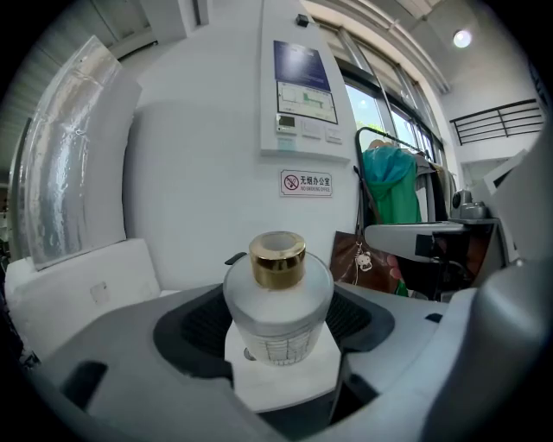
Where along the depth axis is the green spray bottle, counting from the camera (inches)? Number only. Can't see any green spray bottle
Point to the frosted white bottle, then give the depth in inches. x=278, y=306, 2.8 inches
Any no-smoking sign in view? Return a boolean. True
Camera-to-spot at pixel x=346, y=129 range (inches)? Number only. 20.3
